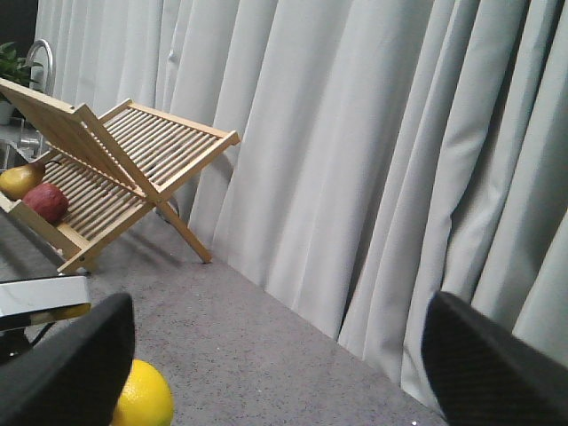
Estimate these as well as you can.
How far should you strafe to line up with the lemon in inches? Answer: left by 4.5 inches
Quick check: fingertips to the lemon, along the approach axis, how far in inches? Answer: 7.1 inches
